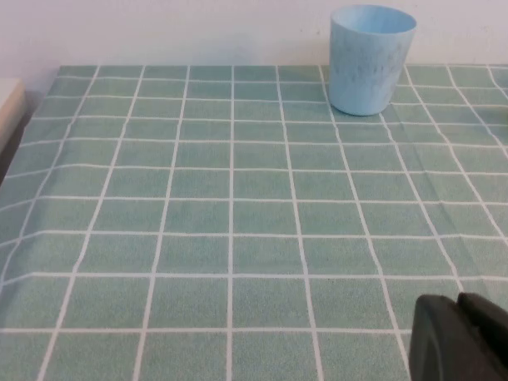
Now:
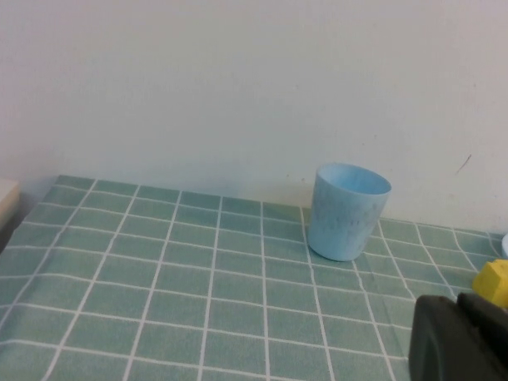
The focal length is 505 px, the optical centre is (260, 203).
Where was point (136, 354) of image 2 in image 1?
[165, 230]
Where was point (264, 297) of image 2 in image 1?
[288, 162]
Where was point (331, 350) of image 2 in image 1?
[362, 204]
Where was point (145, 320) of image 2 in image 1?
[169, 198]
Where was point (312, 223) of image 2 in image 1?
[332, 78]
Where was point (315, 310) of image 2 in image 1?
[343, 168]
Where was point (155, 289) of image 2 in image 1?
[175, 167]
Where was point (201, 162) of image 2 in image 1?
[205, 30]
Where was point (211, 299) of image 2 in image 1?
[234, 170]
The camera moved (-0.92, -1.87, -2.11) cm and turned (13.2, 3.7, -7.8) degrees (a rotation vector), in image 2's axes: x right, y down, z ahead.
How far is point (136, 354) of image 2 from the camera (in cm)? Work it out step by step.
Same point in image 1: (165, 230)
Lens distortion: small
Corrected for the turn = (165, 230) rotated by (-13.2, -3.7, 7.8) degrees = (115, 335)
Disparity in x = 115 - 136 = -21 px
Pixels from centre = 115 - 260 = -145 px
Depth = (focal length * move right - pixels from centre * move ahead) / disparity = (505 * (-0.92) - (-145) * (-2.11)) / (-21) = (-464.6 - 305.95) / (-21) = -770.55 / (-21) = 36.7 cm
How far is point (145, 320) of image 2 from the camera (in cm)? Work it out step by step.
Same point in image 1: (169, 198)
Lens distortion: small
Corrected for the turn = (169, 198) rotated by (-13.2, -3.7, 7.8) degrees = (126, 301)
Disparity in x = 126 - 145 = -19 px
Pixels from centre = 126 - 260 = -134 px
Depth = (focal length * move right - pixels from centre * move ahead) / disparity = (505 * (-0.92) - (-134) * (-2.11)) / (-19) = (-464.6 - 282.74) / (-19) = -747.34 / (-19) = 39.3 cm
